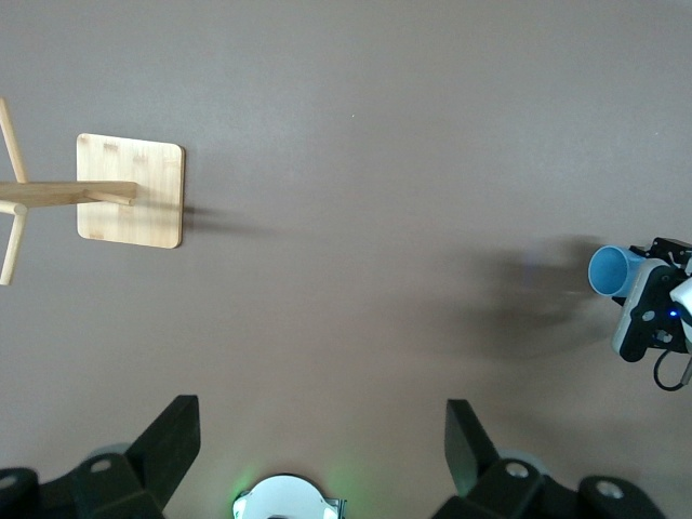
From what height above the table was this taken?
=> 653 millimeters
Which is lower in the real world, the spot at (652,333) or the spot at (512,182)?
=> the spot at (512,182)
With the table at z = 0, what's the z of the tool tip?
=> 504 millimeters
